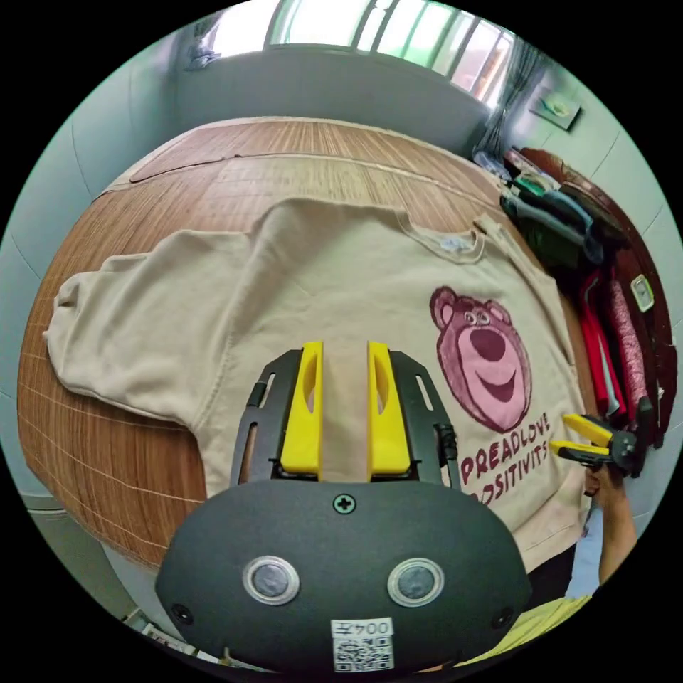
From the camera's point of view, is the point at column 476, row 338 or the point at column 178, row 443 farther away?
the point at column 476, row 338

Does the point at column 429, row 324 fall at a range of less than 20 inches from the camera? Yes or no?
yes

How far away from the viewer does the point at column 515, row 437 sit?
about 7.9 inches

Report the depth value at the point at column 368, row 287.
about 9.2 inches

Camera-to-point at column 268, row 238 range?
about 8.1 inches

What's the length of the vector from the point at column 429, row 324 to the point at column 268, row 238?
about 8.6 inches

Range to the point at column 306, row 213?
about 8.9 inches

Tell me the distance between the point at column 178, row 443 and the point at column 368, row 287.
about 10.4 inches

